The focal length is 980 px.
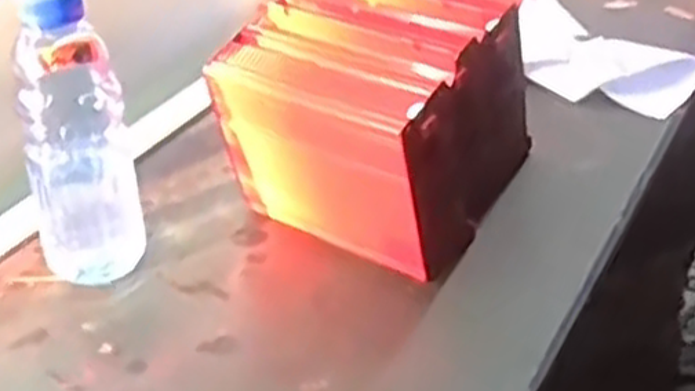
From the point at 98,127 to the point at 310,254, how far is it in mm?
176

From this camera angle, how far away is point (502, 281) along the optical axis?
2.346 feet

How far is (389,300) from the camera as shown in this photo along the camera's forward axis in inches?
26.39

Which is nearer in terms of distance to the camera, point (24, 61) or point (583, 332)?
point (24, 61)

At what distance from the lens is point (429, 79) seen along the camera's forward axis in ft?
2.011

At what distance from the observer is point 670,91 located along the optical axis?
93.7cm

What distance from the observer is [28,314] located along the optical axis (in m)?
0.663

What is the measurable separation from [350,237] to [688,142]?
1.951ft

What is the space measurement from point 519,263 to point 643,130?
0.649ft

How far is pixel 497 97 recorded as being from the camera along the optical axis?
2.339 feet

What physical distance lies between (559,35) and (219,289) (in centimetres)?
50.5

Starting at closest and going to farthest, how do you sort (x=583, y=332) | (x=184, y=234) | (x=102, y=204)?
(x=102, y=204)
(x=184, y=234)
(x=583, y=332)

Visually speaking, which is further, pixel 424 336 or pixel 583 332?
pixel 583 332

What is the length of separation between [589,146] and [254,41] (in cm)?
31.0

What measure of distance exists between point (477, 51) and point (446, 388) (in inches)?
8.78

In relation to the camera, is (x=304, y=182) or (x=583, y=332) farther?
(x=583, y=332)

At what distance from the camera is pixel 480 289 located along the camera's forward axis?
69.7 centimetres

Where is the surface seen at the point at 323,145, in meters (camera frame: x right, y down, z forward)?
(-0.016, -0.033, 0.647)

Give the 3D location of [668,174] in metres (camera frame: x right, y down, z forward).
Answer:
(0.365, -0.024, 1.129)

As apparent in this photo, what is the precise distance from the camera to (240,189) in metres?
0.754

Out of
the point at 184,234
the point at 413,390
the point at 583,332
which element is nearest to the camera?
the point at 413,390

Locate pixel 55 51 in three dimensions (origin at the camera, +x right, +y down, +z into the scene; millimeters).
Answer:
(-178, -88, 599)

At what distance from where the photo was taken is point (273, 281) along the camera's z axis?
27.21 inches
